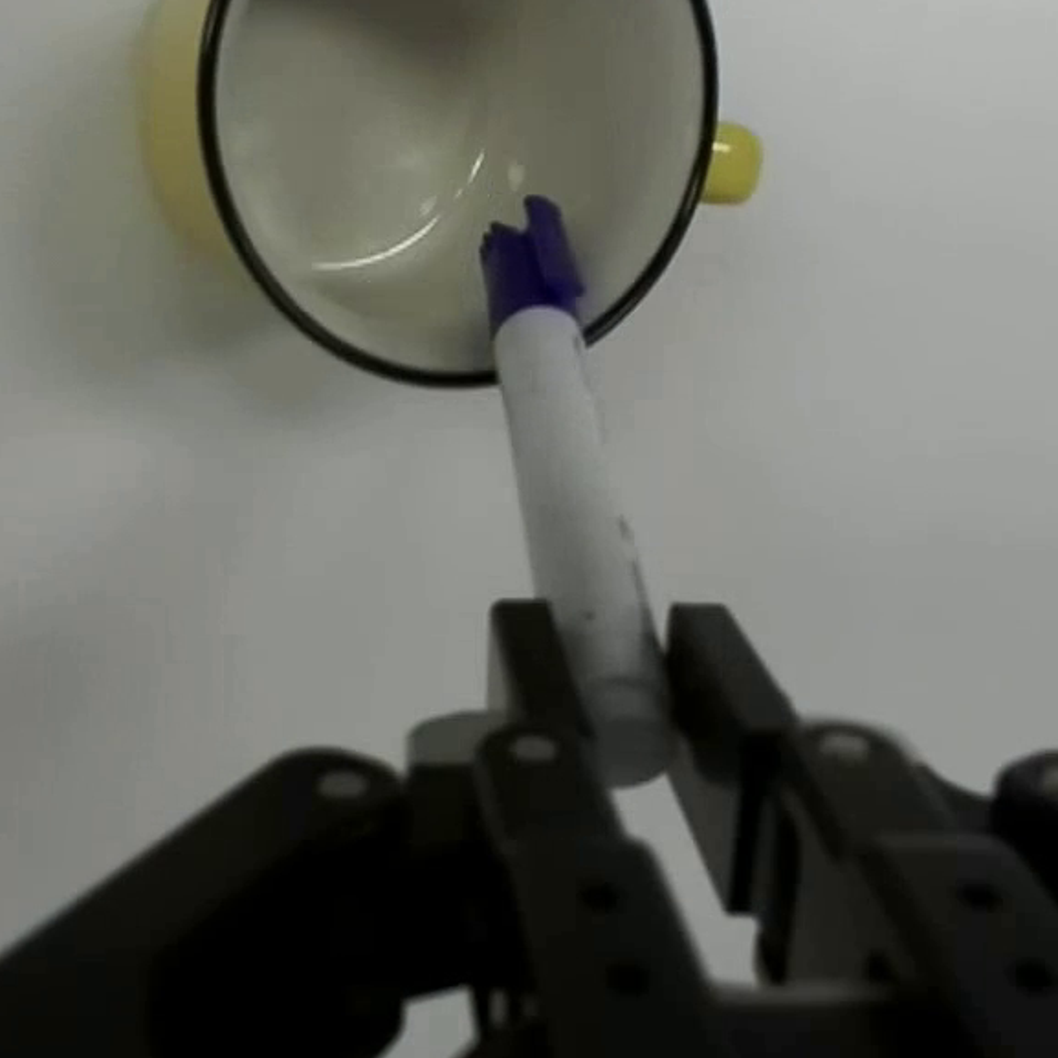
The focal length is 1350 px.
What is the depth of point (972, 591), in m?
0.41
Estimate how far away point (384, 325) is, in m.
0.26
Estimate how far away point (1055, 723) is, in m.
0.44
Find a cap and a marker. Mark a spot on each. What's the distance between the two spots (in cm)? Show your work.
Cap: at (529, 266), depth ≈ 23.0 cm
Marker: at (571, 479), depth ≈ 18.7 cm
Gap in the image plane ≈ 3.8 cm
Depth gap = 23.0 − 18.7 = 4.3 cm
Straight-line distance = √(gap in the image plane² + depth gap²) = √(3.8² + 4.3²) = 5.7 cm
